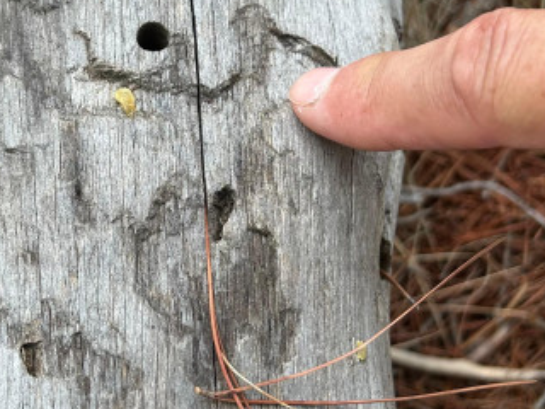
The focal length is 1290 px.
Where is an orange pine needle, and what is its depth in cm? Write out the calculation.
Location: (382, 401)
Endpoints: (201, 391), (535, 384)
Size in pixels = √((535 - 201)² + (391 - 384)²) = 334 px
Physical size ≈ 5.9 cm
Distance = focal length · physical size / size in pixels = 1290 · 5.9 / 334 = 22.8 cm
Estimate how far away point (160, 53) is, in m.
0.212
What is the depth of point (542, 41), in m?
0.192
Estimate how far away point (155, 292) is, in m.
0.205
